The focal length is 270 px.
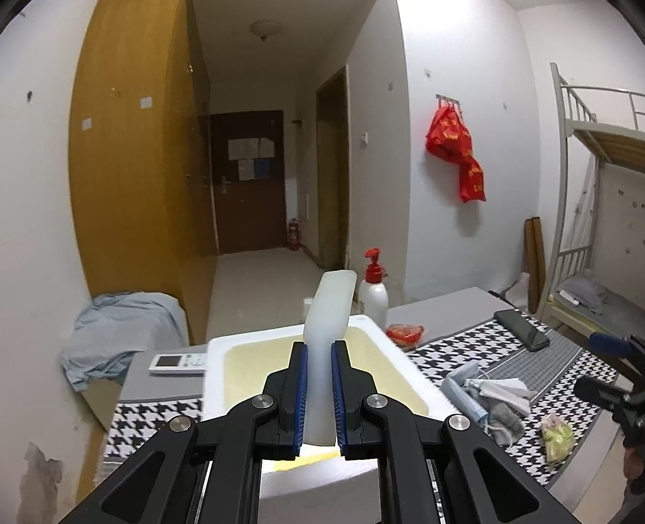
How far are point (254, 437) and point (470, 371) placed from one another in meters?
0.419

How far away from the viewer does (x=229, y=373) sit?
0.712 ft

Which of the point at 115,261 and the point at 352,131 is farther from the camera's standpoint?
the point at 352,131

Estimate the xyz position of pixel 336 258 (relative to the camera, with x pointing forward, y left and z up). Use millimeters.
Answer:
(3026, -160, 39)

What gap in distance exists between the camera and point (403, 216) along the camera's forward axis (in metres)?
1.508

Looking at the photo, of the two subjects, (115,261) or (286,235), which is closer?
(115,261)

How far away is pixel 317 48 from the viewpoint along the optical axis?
2.284m

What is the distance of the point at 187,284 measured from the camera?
1.446m

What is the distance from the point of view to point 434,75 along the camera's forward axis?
1236 mm

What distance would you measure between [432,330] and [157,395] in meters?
0.554

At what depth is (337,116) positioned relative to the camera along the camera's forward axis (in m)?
2.482

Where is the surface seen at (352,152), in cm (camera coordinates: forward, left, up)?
(202.6, -24.0, 88.1)

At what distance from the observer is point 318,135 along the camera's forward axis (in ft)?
8.713

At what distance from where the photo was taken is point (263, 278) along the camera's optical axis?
2.866 meters

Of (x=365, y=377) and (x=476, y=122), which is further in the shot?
(x=476, y=122)

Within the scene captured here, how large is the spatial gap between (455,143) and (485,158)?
474 millimetres

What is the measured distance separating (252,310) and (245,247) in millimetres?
1852
